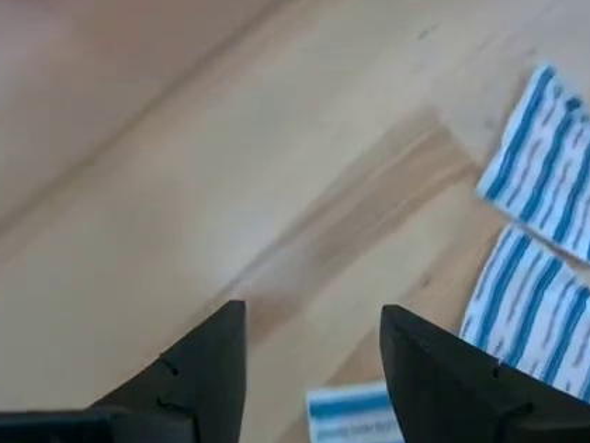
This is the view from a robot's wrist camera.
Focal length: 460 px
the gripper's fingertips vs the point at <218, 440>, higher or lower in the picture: Higher.
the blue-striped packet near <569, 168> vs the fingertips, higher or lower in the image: Higher.
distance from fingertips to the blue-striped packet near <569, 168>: 5.0in.
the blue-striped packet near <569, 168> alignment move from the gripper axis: Right: 3.9in, then up: 0.9in.
